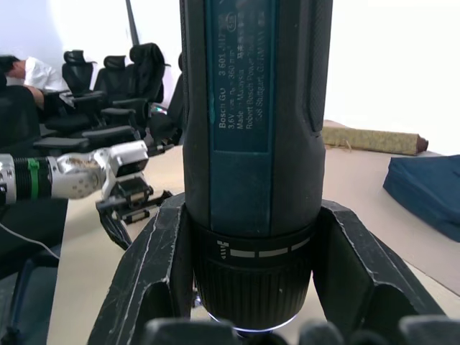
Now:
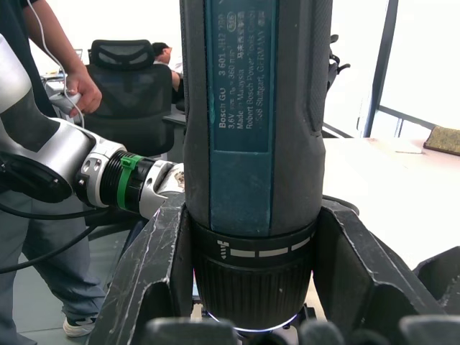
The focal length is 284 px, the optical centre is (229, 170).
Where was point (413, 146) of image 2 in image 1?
hidden
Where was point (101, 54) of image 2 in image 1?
out of view
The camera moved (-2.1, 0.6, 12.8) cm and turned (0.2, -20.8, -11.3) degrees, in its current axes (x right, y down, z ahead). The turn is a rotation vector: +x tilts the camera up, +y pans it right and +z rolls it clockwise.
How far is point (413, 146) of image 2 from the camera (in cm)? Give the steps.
Match in image 1: hidden, so can't triangulate
Depth: about 61.4 cm
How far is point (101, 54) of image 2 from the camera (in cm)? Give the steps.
Match in image 1: out of view, so can't triangulate
Depth: about 138.4 cm
